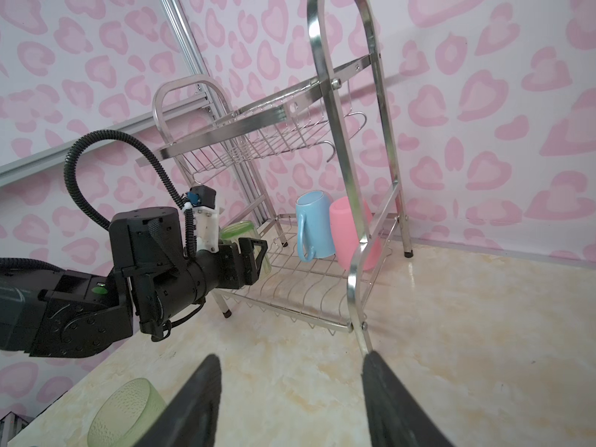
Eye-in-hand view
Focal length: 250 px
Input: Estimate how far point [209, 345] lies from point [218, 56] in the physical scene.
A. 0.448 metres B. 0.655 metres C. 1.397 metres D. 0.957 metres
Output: B
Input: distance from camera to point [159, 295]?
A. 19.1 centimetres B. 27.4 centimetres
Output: B
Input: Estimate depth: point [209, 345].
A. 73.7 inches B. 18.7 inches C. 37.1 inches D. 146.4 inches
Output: B
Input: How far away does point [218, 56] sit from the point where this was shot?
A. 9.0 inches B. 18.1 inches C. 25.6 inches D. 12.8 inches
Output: C
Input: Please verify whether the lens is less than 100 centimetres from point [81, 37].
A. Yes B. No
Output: A
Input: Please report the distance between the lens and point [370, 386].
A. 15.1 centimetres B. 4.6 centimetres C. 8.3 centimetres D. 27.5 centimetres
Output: C
